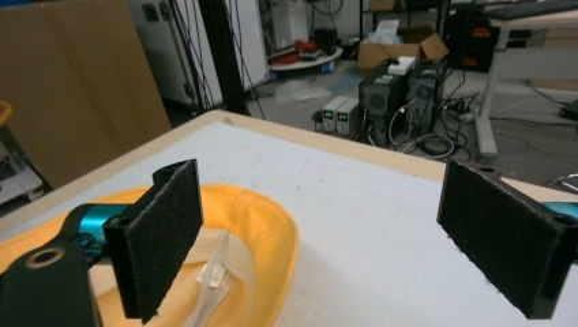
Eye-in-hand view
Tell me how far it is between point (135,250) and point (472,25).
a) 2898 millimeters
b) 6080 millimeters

a) 2898 millimeters

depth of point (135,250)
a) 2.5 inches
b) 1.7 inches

a) 2.5 inches

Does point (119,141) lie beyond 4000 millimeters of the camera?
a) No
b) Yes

a) No

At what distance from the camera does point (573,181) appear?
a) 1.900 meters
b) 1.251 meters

b) 1.251 meters

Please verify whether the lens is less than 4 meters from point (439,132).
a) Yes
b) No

a) Yes

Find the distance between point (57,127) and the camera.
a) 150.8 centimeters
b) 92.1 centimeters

a) 150.8 centimeters

